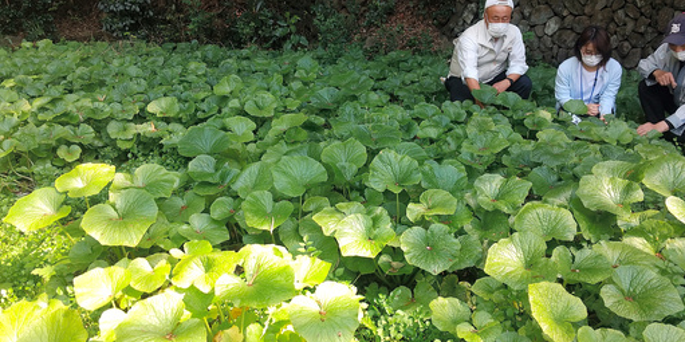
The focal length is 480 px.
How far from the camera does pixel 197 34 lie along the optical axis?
789cm

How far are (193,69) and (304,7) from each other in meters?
3.99

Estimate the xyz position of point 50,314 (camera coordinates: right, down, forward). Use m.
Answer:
(-0.87, 0.43, 1.48)

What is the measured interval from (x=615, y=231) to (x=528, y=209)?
377 millimetres

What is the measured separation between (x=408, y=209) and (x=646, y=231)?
2.90 feet

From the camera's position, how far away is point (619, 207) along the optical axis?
179 cm

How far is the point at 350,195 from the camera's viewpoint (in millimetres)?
2255

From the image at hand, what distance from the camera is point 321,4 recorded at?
24.5 ft

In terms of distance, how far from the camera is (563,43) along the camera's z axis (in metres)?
6.10

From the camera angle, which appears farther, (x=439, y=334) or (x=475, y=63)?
(x=475, y=63)

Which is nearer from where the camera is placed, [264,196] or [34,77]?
[264,196]

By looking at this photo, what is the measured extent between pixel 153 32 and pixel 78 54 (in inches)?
132

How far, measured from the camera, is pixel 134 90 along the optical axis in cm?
393

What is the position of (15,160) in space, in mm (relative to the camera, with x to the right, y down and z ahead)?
(-2190, -72, 3322)

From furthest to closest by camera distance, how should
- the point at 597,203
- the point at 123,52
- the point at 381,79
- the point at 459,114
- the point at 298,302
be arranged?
the point at 123,52 → the point at 381,79 → the point at 459,114 → the point at 597,203 → the point at 298,302

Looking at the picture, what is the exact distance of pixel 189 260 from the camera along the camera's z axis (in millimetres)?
1612

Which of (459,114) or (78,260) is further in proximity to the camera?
(459,114)

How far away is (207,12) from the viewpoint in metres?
8.23

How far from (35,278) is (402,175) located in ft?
5.49

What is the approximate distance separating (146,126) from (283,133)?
1061 mm

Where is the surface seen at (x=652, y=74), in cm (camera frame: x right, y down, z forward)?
(253, -79, 384)

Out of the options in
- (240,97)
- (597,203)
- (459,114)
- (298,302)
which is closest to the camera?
(298,302)

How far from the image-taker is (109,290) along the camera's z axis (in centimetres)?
158
